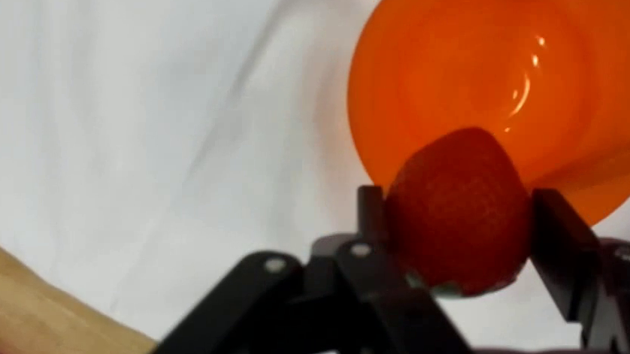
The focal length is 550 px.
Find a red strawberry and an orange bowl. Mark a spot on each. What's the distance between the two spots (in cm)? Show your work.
Red strawberry: at (461, 198), depth ~ 15.3 cm
Orange bowl: at (505, 29), depth ~ 22.4 cm
Offset across the image ~ 7.1 cm
Depth offset = 22.4 - 15.3 = 7.1 cm
Distance = sqrt(offset across the image**2 + depth offset**2) = sqrt(7.1**2 + 7.1**2) = 10.0 cm
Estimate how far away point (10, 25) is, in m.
0.266
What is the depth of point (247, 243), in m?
0.284
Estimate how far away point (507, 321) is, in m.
0.280
